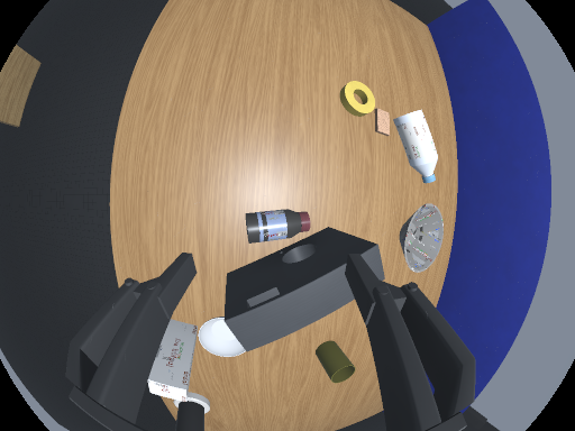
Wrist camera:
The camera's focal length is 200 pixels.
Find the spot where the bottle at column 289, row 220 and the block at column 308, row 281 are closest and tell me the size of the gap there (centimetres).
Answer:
1.6
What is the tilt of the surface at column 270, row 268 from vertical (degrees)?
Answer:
0
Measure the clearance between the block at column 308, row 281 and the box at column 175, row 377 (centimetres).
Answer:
9.8
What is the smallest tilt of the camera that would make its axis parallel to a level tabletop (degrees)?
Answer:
74
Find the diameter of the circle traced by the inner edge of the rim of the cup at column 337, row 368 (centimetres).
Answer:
5.0
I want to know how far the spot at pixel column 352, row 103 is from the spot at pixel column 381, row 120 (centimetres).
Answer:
7.6
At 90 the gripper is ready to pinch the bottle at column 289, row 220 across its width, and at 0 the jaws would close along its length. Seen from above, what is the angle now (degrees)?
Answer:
4
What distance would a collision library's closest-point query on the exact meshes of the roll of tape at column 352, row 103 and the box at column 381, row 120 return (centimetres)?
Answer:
1.3
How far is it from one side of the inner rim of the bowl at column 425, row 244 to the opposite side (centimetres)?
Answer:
13.2
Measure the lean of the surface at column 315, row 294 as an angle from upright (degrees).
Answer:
90
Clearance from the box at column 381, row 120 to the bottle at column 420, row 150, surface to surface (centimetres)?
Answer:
0.8
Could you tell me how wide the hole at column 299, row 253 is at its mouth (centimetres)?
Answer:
5.1
